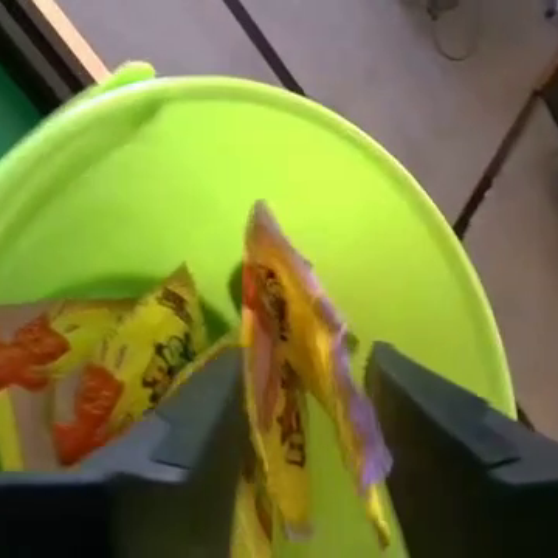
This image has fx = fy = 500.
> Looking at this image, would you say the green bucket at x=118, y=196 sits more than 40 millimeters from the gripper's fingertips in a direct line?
yes
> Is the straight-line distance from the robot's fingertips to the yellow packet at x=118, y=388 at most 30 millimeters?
no
